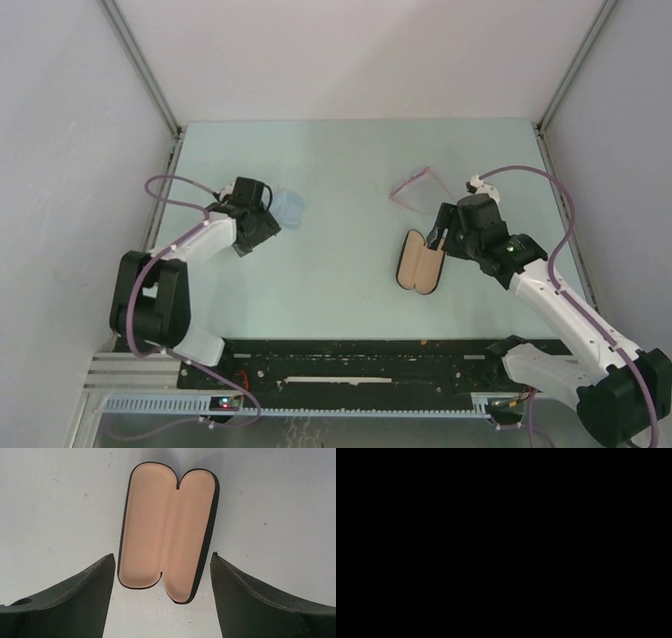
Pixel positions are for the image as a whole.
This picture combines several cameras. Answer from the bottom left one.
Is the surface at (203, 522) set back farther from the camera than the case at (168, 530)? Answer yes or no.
no

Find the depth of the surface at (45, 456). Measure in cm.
I'd estimate 32.4 centimeters.

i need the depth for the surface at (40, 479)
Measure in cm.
Approximately 33.3 centimeters.

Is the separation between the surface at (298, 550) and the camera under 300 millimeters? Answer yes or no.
yes

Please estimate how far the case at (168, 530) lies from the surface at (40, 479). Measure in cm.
My estimate is 22.3 centimeters.

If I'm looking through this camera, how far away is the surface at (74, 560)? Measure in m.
Maybe 0.341 meters.

